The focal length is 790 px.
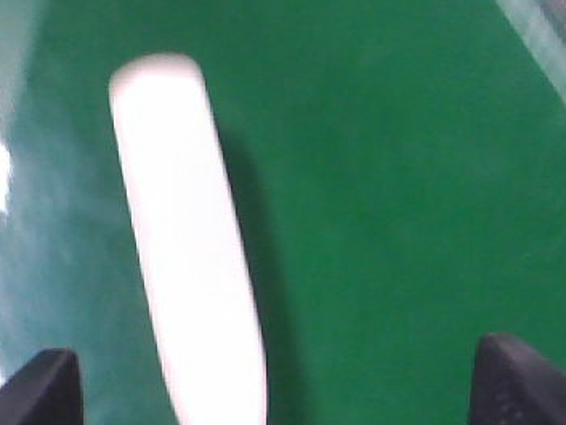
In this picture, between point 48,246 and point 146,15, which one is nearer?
point 48,246

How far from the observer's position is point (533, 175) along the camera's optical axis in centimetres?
39.1

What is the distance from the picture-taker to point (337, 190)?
38.0cm

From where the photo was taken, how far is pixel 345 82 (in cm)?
40.0

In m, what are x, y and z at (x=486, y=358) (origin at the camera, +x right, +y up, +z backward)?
(0.031, -0.022, -0.122)

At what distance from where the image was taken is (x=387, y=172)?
38.5 cm

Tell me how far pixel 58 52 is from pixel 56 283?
11.7cm

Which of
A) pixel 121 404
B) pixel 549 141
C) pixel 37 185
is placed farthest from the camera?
pixel 549 141

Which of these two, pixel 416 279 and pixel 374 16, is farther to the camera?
pixel 374 16

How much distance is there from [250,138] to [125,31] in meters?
0.085

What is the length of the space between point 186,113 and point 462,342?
0.161m

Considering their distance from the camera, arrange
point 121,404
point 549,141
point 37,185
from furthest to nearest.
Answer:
point 549,141
point 37,185
point 121,404

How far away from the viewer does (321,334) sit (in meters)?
0.357

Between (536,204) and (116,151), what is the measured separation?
0.667 ft

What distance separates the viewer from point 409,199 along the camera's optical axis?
1.252ft

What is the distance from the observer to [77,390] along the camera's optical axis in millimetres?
126

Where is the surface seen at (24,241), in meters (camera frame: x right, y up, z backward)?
(-0.116, -0.013, -0.357)

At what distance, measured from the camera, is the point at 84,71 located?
38.8 cm

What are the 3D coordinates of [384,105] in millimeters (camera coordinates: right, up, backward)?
(51, 54, -397)

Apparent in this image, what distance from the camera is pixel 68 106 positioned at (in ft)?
1.251

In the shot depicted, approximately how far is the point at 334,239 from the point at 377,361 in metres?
0.059

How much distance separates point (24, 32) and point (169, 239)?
156mm
